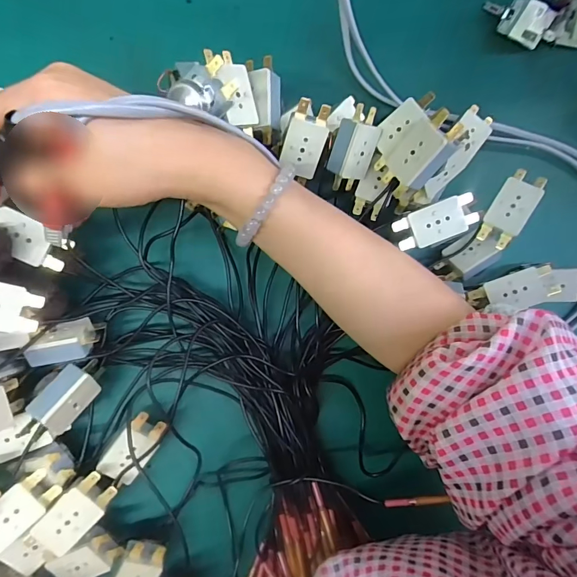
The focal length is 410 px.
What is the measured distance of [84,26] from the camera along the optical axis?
1.112 feet

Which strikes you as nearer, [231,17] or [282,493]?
[282,493]

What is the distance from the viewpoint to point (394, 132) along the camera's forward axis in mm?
290

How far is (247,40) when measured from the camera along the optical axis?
355 mm

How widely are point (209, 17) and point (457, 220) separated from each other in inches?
10.42

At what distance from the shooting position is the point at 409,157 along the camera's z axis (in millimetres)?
274

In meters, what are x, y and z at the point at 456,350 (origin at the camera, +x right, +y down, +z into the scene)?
(0.094, 0.034, 0.227)

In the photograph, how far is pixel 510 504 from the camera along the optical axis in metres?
0.20

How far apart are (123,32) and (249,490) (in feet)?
1.27

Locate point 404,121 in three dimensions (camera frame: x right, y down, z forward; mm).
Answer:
(81, -117, 287)

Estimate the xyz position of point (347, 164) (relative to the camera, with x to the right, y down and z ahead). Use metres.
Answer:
(0.042, -0.088, 0.291)

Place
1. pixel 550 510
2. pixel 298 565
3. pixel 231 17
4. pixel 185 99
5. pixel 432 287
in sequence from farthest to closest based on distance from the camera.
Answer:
pixel 231 17 > pixel 298 565 > pixel 432 287 > pixel 185 99 > pixel 550 510

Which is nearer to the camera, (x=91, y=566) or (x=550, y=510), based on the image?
(x=550, y=510)

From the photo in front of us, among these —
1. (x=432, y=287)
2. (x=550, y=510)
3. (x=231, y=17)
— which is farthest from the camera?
(x=231, y=17)

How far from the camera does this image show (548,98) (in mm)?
385

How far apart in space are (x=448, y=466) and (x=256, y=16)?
1.209ft

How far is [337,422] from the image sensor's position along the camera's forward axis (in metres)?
0.33

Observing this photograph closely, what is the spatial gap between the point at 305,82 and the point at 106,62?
0.17 metres

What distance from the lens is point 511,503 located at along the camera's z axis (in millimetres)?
202

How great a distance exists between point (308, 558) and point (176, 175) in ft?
0.92

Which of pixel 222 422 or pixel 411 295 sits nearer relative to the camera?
pixel 411 295

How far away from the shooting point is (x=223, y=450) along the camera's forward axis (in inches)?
12.44

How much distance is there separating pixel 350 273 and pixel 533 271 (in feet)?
0.48
